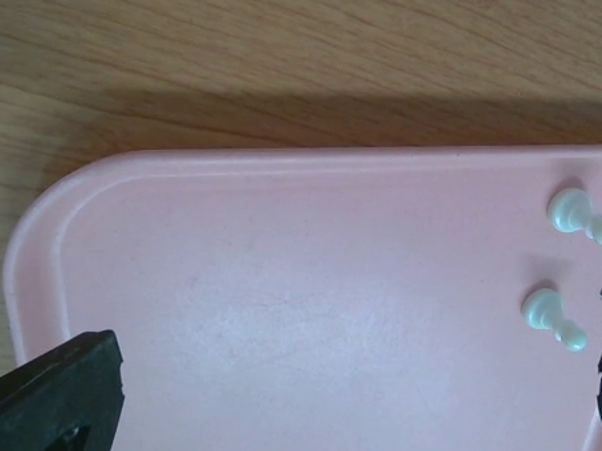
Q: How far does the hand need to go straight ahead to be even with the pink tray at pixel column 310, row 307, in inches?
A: 2.4 in
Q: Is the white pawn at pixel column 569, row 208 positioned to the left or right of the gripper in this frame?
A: Right
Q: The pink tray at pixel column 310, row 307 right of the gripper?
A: Nope
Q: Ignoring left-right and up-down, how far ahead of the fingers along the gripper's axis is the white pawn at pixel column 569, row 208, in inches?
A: 3.3 in
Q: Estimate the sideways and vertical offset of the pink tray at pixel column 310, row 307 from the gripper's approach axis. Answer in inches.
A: Left by 0.6 in, down by 1.4 in
